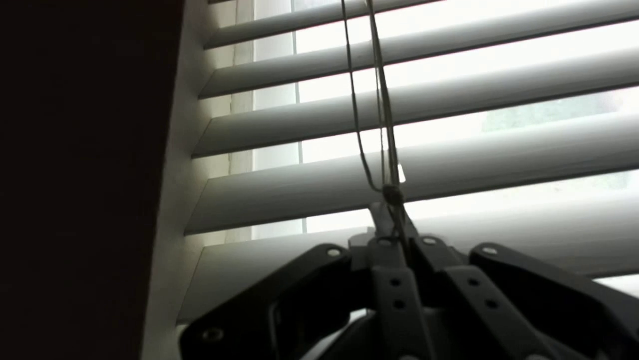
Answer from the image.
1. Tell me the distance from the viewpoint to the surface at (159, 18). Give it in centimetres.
Estimated at 21 cm.
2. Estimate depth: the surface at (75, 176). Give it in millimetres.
Around 177 mm.
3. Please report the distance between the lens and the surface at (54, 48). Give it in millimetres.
The depth is 214 mm.
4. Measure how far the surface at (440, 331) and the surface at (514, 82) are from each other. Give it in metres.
~0.18 m
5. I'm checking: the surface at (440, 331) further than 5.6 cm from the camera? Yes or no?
yes
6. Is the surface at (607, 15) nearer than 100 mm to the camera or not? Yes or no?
no
